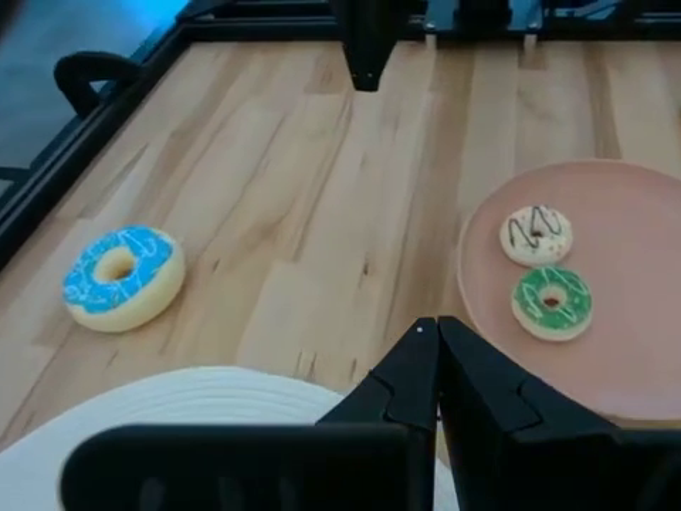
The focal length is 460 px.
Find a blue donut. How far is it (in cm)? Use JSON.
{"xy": [90, 293], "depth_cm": 31.0}
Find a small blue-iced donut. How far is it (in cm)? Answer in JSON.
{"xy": [125, 277], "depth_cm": 32.3}
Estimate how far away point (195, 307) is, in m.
0.33
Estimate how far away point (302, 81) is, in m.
0.50
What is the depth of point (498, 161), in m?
0.39
